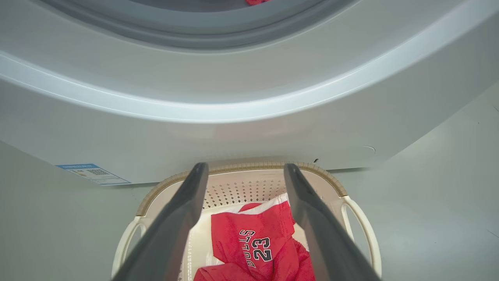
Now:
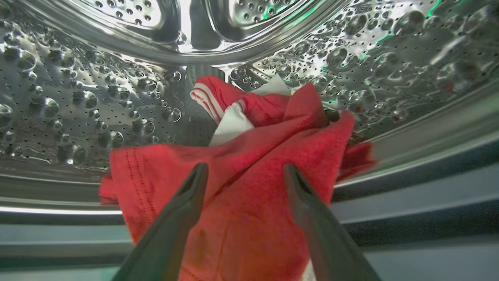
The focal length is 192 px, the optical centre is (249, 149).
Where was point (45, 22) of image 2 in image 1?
out of view
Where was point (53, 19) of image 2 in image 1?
out of view
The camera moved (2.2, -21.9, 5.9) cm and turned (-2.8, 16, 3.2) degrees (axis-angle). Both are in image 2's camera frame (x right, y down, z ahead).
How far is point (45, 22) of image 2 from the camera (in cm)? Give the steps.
Same point in image 1: out of view, so can't triangulate
Depth by eye ~ 22.9 cm
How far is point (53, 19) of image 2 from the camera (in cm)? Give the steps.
Same point in image 1: out of view, so can't triangulate
Depth by eye ~ 23.3 cm
